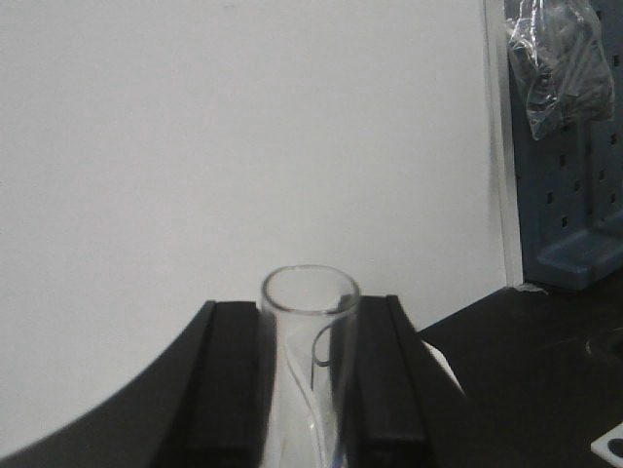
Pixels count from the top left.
As far as I can tell, the spot at (411, 57) is 69.8 centimeters from the camera.
From the viewpoint of this photo, the spot at (73, 161) is 51.4 centimeters away.
Relative to the camera, the spot at (188, 211) sits at a depth of 58.3 centimeters.
The distance from the camera to the spot at (213, 103) comes out to 57.4 centimeters.
Seen from the camera, the spot at (222, 180) lies at a depth of 59.6 centimeters.
The scene depth at the spot at (83, 350) is 55.6 centimeters.
